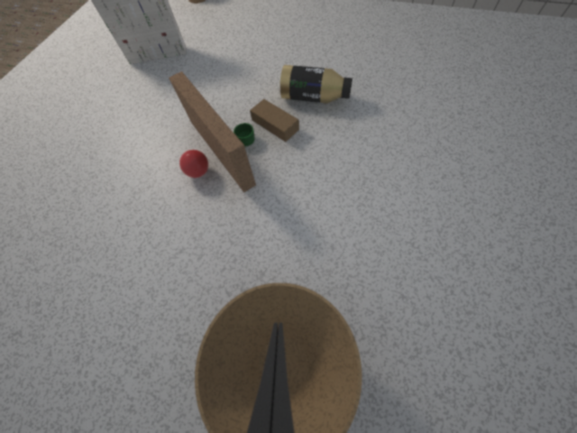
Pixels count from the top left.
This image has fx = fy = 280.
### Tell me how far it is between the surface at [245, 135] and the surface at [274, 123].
~0.051 m

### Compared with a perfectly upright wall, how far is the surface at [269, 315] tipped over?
~38 degrees

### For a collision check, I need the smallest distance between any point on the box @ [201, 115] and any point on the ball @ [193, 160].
~0.015 m

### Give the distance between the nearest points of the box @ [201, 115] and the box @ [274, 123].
~0.061 m

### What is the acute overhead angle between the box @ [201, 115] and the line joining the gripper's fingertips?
~56 degrees

